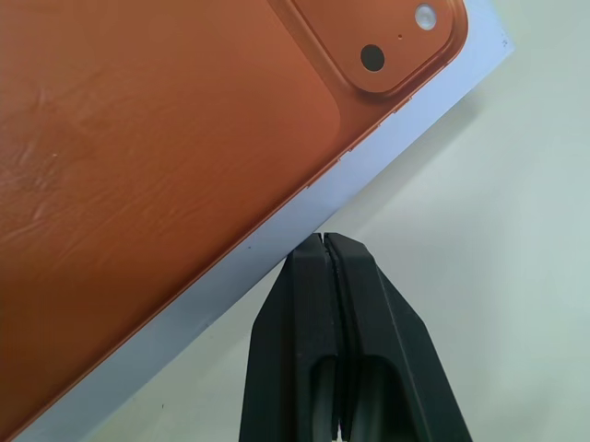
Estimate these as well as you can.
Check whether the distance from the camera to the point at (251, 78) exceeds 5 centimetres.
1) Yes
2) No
1) Yes
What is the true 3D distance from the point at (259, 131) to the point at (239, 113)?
0.7 centimetres
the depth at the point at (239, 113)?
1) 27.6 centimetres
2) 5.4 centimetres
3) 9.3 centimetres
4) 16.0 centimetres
3) 9.3 centimetres
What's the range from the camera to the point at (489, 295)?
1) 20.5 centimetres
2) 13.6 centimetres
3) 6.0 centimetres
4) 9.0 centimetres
2) 13.6 centimetres
